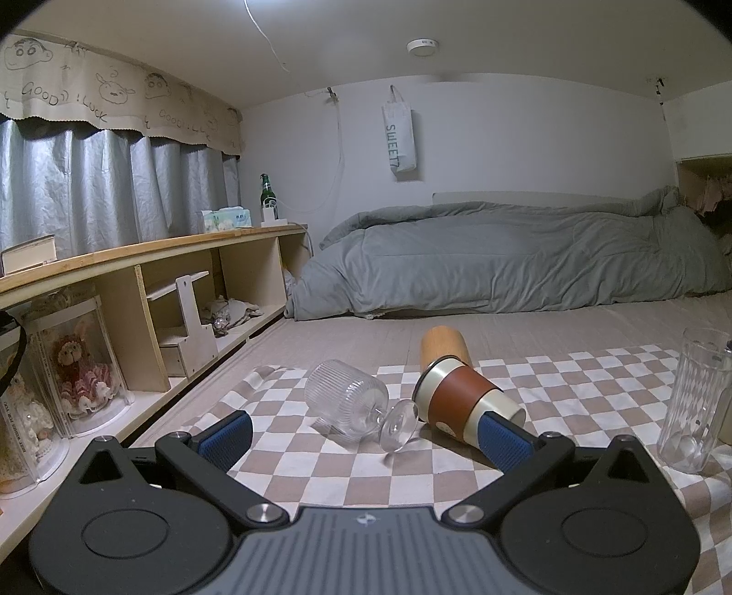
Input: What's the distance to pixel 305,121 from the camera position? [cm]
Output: 131.6
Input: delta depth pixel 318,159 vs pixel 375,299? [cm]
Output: 30.0
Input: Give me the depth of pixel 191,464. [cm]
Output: 7.6
